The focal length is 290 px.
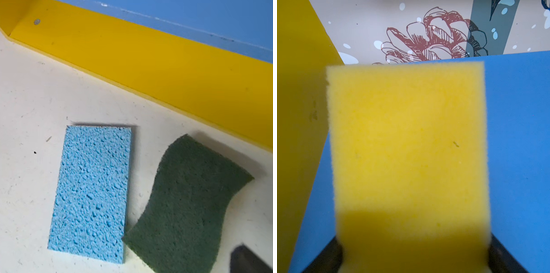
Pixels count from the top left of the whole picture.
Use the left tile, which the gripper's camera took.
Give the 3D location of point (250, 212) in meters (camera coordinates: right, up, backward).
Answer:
(0.096, -0.059, -0.290)

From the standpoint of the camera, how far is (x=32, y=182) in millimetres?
329

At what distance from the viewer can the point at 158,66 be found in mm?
336

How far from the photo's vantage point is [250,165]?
30.2 centimetres

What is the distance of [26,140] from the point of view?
0.347 metres

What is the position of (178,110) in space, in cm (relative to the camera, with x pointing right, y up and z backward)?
(4.1, 2.7, -32.1)

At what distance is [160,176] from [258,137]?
96 mm

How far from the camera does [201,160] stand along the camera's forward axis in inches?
11.29

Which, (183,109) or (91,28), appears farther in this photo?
(91,28)

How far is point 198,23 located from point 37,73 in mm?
254

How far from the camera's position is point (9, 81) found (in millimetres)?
380

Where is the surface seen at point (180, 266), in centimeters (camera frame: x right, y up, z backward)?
(3.3, -9.6, -26.4)

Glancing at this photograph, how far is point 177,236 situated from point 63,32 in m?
0.266

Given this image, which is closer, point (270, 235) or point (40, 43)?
point (270, 235)

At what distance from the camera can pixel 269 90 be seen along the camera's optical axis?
0.308m

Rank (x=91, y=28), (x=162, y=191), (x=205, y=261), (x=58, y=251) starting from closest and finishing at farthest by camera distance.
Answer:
(x=205, y=261)
(x=162, y=191)
(x=58, y=251)
(x=91, y=28)

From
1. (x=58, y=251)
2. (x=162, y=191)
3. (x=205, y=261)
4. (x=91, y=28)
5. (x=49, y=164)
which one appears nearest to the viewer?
(x=205, y=261)

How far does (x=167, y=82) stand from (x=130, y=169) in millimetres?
97

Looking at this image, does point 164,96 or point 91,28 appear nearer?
point 164,96

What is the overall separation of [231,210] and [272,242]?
36mm

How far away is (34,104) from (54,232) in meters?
0.152

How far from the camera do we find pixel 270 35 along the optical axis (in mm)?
180

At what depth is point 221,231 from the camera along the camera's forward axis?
0.266 m
